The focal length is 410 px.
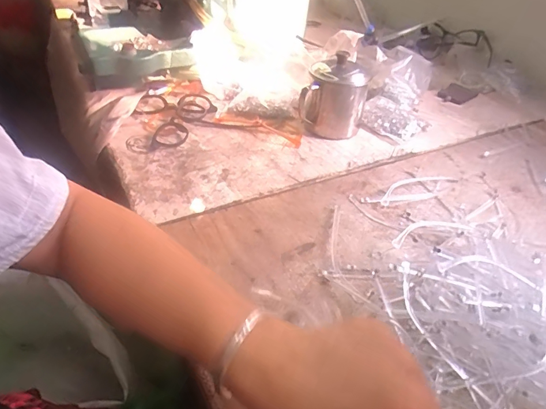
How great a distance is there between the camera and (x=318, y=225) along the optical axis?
52.3 centimetres

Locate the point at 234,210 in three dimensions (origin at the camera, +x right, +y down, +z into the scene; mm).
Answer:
(-49, 8, 526)

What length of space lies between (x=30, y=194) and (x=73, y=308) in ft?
1.76

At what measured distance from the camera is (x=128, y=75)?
0.70 meters

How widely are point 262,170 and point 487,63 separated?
27.23 inches

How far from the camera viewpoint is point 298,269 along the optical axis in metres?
0.46

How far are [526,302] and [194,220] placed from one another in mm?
358

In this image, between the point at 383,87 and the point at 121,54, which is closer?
the point at 121,54

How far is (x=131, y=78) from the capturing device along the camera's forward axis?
71.1 centimetres

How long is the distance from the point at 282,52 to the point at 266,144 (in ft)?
1.02

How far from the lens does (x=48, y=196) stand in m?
0.30

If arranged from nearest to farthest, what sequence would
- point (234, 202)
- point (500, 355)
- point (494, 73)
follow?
point (500, 355), point (234, 202), point (494, 73)

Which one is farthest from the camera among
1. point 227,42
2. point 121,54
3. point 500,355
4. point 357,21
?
point 357,21

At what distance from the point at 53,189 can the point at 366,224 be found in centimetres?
36.6

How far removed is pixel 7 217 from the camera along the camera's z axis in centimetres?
27.6

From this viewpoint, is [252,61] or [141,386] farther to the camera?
[252,61]

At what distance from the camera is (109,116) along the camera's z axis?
0.62m

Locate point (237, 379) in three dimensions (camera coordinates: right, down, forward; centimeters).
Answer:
(-2.2, 10.8, 25.4)

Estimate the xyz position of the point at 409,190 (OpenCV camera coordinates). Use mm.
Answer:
(196, -20, 599)

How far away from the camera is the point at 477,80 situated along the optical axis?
92.1cm

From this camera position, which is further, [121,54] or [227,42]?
[227,42]

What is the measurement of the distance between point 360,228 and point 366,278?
96 mm

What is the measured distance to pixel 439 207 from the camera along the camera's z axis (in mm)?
575
